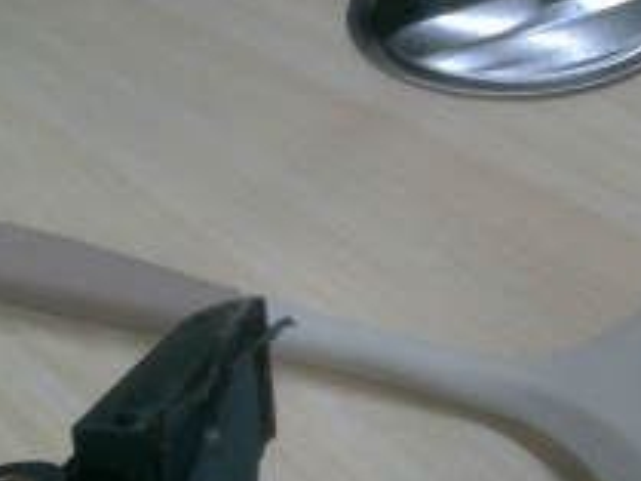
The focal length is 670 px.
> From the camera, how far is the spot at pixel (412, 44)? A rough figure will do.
It's roughly 27 cm from the lens.
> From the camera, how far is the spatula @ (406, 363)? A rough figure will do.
It's roughly 17 cm from the lens.
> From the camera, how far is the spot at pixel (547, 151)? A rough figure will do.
It's roughly 22 cm from the lens.
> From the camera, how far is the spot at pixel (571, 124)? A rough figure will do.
It's roughly 23 cm from the lens.
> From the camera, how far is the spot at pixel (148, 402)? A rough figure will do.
It's roughly 7 cm from the lens.
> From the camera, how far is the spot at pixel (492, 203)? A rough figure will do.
It's roughly 21 cm from the lens.
